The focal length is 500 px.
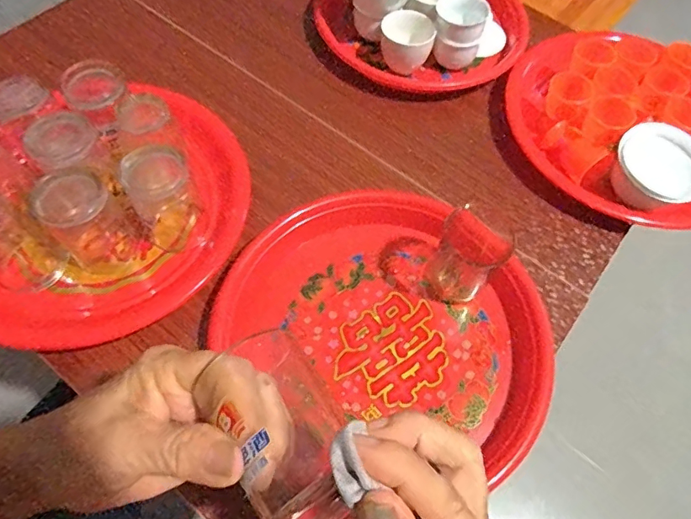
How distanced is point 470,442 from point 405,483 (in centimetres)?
4.0

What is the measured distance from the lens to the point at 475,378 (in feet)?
1.290

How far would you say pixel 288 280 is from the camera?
1.378ft

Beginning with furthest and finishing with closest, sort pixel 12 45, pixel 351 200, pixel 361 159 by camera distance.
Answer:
1. pixel 12 45
2. pixel 361 159
3. pixel 351 200

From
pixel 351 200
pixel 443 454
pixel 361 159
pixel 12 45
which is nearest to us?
pixel 443 454

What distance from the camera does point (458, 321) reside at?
1.361ft

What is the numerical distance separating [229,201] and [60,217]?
130mm

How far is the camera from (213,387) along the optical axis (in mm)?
222

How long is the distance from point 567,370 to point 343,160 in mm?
958

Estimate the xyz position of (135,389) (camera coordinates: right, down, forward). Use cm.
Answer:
(-9.5, 5.9, 23.0)

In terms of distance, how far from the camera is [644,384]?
1.066 m

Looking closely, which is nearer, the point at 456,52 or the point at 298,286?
the point at 298,286

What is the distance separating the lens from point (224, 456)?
206mm

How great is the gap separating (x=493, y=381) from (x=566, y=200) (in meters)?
0.204

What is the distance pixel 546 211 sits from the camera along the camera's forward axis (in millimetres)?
480

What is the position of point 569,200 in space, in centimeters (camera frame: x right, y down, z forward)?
(22.0, -5.8, 48.0)

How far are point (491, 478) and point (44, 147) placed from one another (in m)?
0.413

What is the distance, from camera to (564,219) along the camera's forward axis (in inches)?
18.72

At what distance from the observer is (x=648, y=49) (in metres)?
0.496

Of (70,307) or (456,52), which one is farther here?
(456,52)

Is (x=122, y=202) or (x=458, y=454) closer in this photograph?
(x=458, y=454)

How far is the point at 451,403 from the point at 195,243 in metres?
0.251

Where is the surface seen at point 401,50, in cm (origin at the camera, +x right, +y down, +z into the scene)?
(5.9, -21.8, 51.1)
